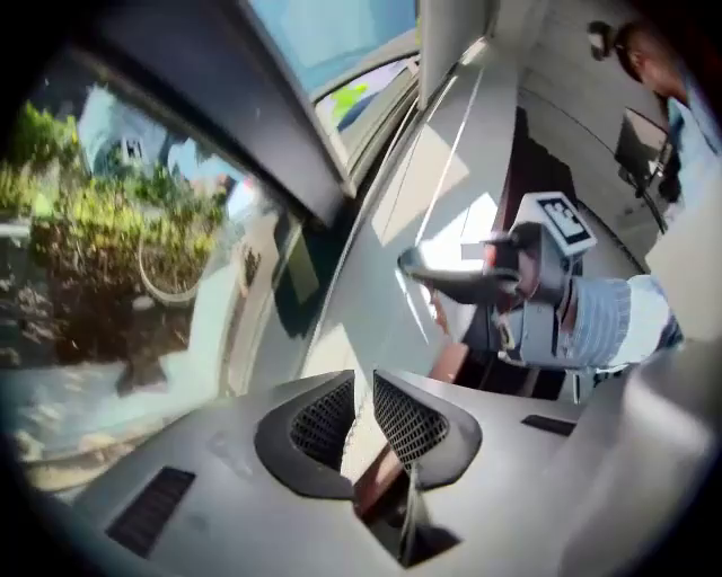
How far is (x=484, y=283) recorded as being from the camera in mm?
117

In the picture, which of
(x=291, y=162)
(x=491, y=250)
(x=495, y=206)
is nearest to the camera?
(x=491, y=250)

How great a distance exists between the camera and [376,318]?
12.92 inches

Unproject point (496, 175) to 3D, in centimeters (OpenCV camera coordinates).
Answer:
(30.8, -26.1, 28.7)

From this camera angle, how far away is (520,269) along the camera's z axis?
106 millimetres

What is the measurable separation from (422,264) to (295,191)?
198mm

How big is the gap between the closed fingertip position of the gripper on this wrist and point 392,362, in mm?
228

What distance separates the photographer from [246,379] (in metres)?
0.377

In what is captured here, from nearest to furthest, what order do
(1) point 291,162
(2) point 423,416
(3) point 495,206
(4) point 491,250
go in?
(2) point 423,416 < (4) point 491,250 < (1) point 291,162 < (3) point 495,206

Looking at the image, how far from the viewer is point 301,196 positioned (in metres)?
0.225

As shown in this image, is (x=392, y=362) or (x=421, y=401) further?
(x=392, y=362)

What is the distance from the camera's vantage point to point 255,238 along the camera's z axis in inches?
15.37

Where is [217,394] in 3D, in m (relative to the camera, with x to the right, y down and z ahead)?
(-0.481, 0.354, 0.405)

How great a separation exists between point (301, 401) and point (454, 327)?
155 mm

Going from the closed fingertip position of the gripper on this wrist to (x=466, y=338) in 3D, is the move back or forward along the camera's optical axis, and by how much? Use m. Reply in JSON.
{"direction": "forward", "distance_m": 0.045}

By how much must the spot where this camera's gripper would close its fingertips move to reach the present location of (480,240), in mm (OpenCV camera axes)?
(89, -93, 12)

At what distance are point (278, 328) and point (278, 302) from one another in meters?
0.059

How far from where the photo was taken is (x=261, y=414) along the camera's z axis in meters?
0.051

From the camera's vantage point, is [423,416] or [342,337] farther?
[342,337]

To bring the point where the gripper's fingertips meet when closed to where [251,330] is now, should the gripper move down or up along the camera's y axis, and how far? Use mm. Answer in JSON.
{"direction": "down", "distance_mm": 53}

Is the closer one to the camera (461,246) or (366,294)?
(461,246)

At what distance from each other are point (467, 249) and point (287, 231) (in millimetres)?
369

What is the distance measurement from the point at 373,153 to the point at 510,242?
32.0cm

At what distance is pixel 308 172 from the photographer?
0.207 metres

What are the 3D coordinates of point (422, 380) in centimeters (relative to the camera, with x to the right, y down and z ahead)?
(3.2, 4.9, 8.1)

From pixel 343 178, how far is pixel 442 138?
0.302 m

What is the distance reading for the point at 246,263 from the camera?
1.288 feet
